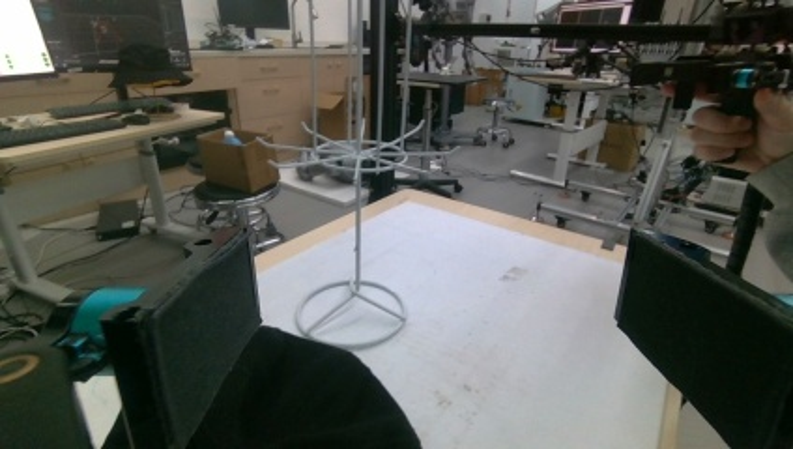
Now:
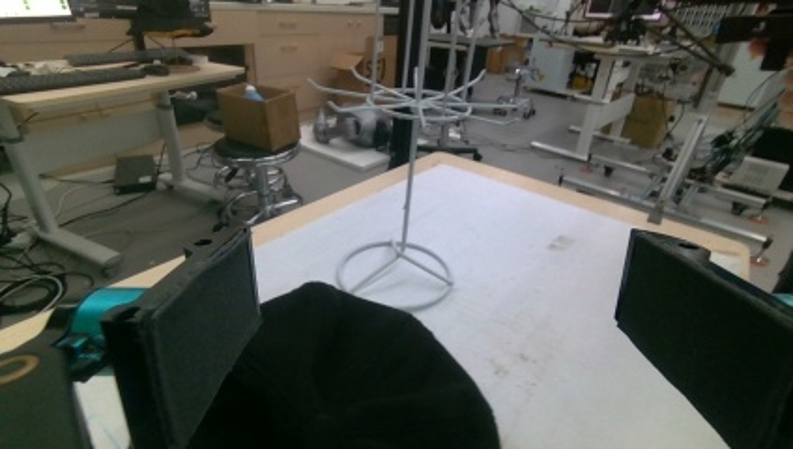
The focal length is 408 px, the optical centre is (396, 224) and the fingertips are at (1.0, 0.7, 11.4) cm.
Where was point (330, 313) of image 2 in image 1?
[268, 356]
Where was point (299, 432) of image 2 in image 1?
out of view
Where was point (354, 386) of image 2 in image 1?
[283, 423]
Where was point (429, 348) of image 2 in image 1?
[362, 384]
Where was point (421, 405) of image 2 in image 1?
[345, 438]
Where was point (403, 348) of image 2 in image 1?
[336, 385]
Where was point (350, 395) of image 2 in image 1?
[278, 432]
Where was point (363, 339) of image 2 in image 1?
[299, 379]
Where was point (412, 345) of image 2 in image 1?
[346, 382]
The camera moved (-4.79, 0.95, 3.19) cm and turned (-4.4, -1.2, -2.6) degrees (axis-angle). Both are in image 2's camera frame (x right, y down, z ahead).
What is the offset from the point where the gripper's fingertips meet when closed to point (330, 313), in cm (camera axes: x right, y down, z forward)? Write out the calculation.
In image 1: (268, 356)
Lens distortion: small
Corrected for the turn = (268, 356) rotated by (4.4, 1.2, 2.6) degrees = (275, 316)
Disparity in x = 275 - 330 = -55 px
Pixels from centre = 275 - 396 = -121 px
Depth = (focal length × move right - pixels from centre × move ahead) / disparity = (408 × (-4.79) - (-121) × 3.19) / (-55) = (-1954.32 - (-385.99)) / (-55) = -1568.33 / (-55) = 28.5 cm
Right of the camera = (x - centre x) × depth / focal length = (330 - 396) × 28.5 / 408 = -4.6 cm
Down from the camera = (y - centre y) × depth / focal length = (313 - 224) × 28.5 / 408 = 6.2 cm
Offset = (right, down, depth) - fingertips = (-4.6, 6.2, 28.5) - (1.0, 0.7, 11.4) = (-5.6, 5.5, 17.1) cm
If I closed now, would that point be between the fingertips? no
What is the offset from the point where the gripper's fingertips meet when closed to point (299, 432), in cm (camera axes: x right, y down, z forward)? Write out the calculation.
In image 1: out of view, so can't triangulate
Estimated depth ≈ 19.4 cm
Right of the camera = (x - centre x) × depth / focal length = (299 - 396) × 19.4 / 408 = -4.6 cm
Down from the camera = (y - centre y) × depth / focal length = (432 - 224) × 19.4 / 408 = 9.9 cm
Offset = (right, down, depth) - fingertips = (-4.6, 9.9, 19.4) - (1.0, 0.7, 11.4) = (-5.6, 9.2, 8.0) cm
If I closed now, would that point be between the fingertips? no
